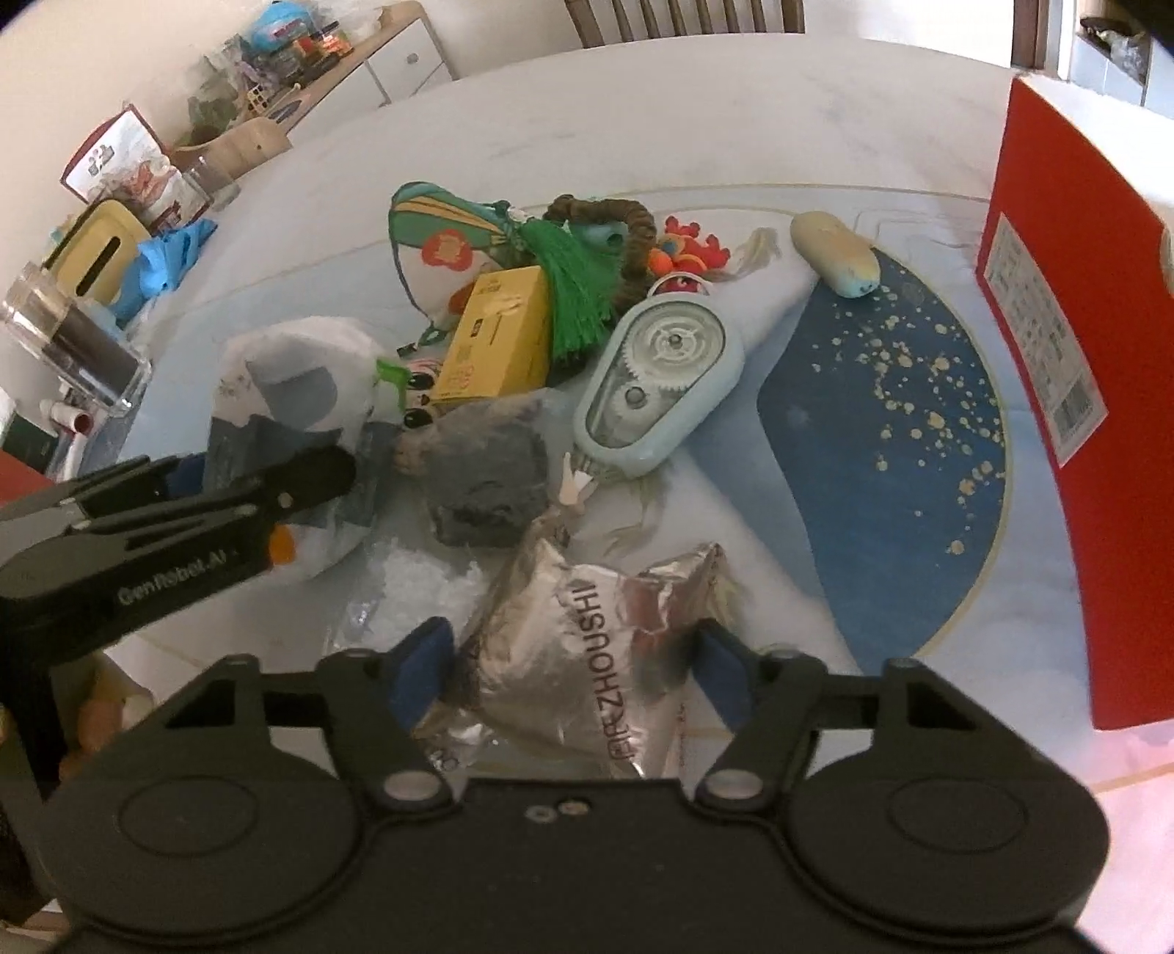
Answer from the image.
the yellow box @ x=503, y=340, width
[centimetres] Best guess: 3.9 cm.
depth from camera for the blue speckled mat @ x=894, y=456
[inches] 6.8 in, roughly.
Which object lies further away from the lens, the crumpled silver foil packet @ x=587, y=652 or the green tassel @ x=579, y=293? the green tassel
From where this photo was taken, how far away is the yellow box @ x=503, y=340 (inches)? Maybe 8.1 in.
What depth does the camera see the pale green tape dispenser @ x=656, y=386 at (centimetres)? Somewhere near 19.4 cm.
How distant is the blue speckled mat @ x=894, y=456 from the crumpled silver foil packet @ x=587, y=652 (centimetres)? Estimated: 13.3 cm.
